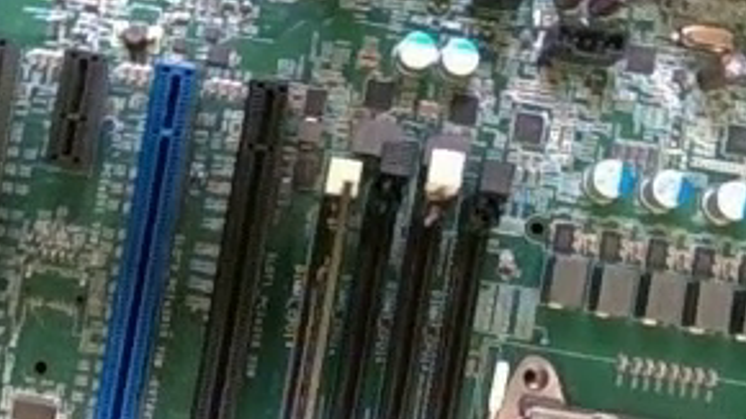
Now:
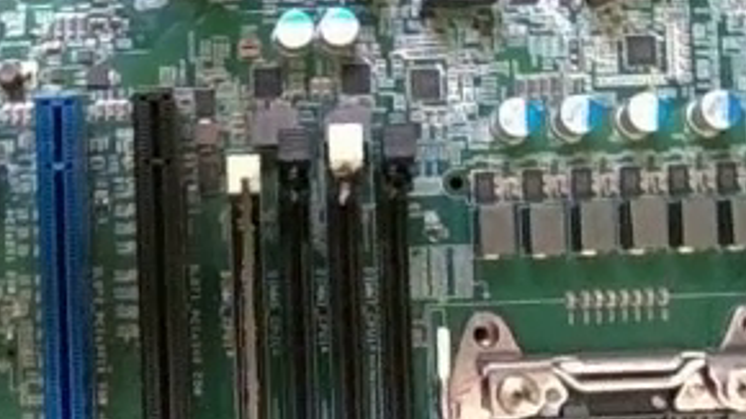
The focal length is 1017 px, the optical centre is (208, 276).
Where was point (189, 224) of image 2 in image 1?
[275, 214]
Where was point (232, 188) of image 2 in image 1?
[331, 189]
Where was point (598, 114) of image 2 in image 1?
[687, 192]
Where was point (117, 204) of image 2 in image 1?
[211, 179]
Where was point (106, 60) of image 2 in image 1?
[230, 41]
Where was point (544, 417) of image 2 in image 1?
out of view
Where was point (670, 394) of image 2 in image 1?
out of view
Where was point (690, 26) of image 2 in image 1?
out of view
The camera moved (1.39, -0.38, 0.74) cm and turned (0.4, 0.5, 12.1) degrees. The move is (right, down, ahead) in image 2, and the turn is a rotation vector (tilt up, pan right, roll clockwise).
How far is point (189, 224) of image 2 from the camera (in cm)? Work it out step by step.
Match in image 1: (275, 214)
Lens distortion: small
Without the rotation = (275, 214) rotated by (-0.4, -0.5, -12.1) degrees = (252, 209)
Parallax in x = 252 - 189 = 63 px
Pixels from centre = 252 - 208 = 44 px
Depth = (focal length * move right - pixels from centre * move ahead) / parallax = (1017 * 1.39 - 44 * 0.74) / 63 = (1413.63 - 32.56) / 63 = 1381.07 / 63 = 21.9 cm
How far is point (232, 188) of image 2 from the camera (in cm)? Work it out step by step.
Match in image 1: (331, 189)
Lens distortion: small
Without the rotation = (331, 189) rotated by (-0.4, -0.5, -12.1) degrees = (302, 173)
Parallax in x = 302 - 232 = 70 px
Pixels from centre = 302 - 208 = 94 px
Depth = (focal length * move right - pixels from centre * move ahead) / parallax = (1017 * 1.39 - 94 * 0.74) / 70 = (1413.63 - 69.56) / 70 = 1344.07 / 70 = 19.2 cm
